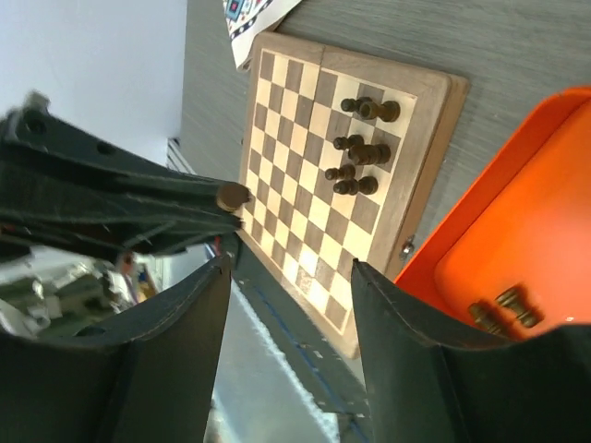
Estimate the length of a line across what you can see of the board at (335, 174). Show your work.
Real size ≈ 28.4 cm
Edge pixels: (303, 309), (364, 55)
Size in the image = sqrt((364 - 303)^2 + (309 - 55)^2) = 261 px
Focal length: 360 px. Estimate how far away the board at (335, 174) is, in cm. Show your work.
Depth = focal length * real size / size in the image = 360 * 28.4 / 261 = 39.2 cm
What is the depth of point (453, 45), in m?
0.266
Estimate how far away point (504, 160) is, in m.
0.206
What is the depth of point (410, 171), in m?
0.286
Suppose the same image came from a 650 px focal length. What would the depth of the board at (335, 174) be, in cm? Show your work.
Depth = focal length * real size / size in the image = 650 * 28.4 / 261 = 70.7 cm
